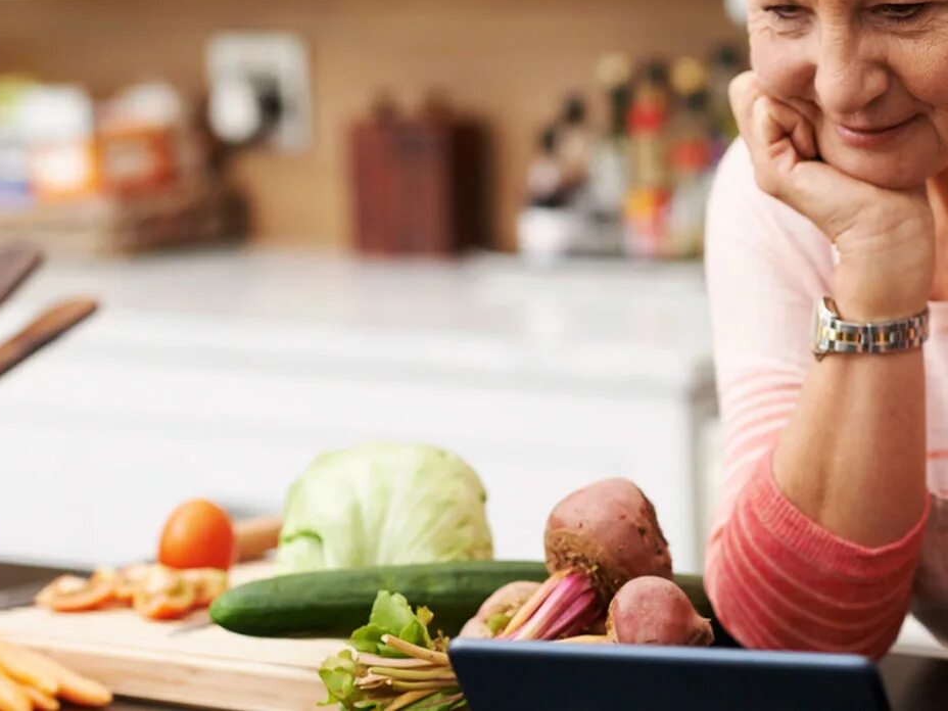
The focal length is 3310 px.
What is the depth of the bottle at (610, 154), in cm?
375.7
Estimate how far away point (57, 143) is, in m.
4.015
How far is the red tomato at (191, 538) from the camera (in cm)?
246.4
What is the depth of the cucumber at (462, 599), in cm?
233.8
